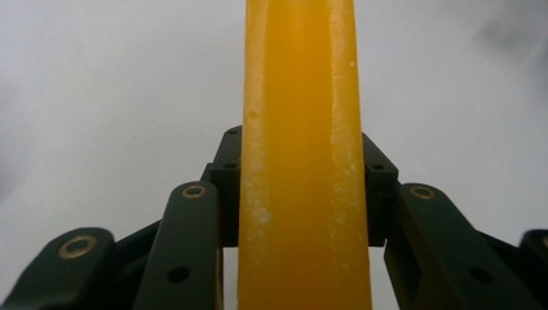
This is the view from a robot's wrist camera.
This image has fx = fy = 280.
The distance separating the tall yellow-orange slab near 301,155 and the spot at 93,231 is roughly 5.2 centimeters.
In this photo, of the spot at 516,101 and the spot at 256,184, the more distant one is the spot at 516,101.
Seen from the camera, the spot at 93,231 lies at a depth of 6.2 centimeters.
The tall yellow-orange slab near 301,155 sits 7.5 centimeters from the camera.
The nearer to the camera, of the spot at 266,87 and the spot at 502,70, is the spot at 266,87.
